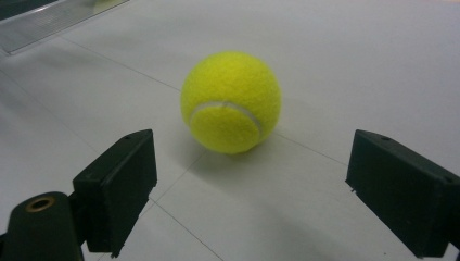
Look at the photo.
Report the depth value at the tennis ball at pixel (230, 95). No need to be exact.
I'd say 13cm.
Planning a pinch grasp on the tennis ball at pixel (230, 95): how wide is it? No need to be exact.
6cm, roughly.
